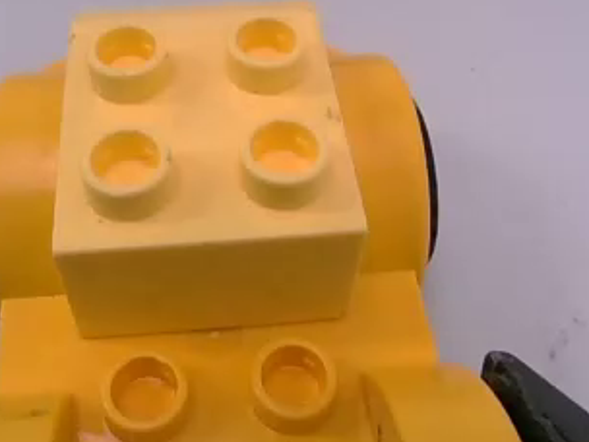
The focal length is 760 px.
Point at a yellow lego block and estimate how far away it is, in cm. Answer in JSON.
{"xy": [212, 212], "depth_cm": 7.7}
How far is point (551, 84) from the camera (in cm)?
14.2
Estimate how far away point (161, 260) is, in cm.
7.6
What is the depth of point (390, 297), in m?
0.092
